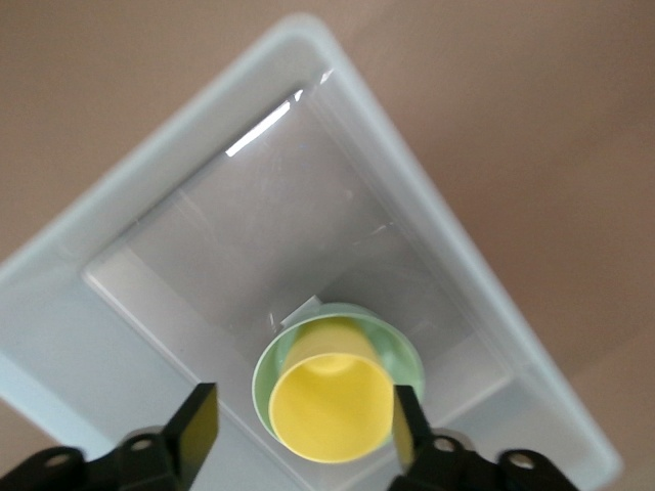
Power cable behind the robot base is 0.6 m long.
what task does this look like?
putting one cup inside another, or taking it out
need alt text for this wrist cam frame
A gripper over a translucent plastic bin, with a yellow cup sitting inside a pale green one.
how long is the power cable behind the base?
The power cable is 0.6 m long.
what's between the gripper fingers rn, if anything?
a yellow cup
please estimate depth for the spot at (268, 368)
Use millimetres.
281 millimetres
